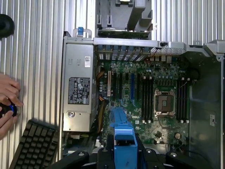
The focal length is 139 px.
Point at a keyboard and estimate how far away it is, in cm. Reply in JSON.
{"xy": [35, 146], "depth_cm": 44.5}
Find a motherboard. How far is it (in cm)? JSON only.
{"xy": [141, 95], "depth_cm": 48.1}
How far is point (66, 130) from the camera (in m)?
0.33
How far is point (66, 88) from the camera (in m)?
0.33
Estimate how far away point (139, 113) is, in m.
0.48
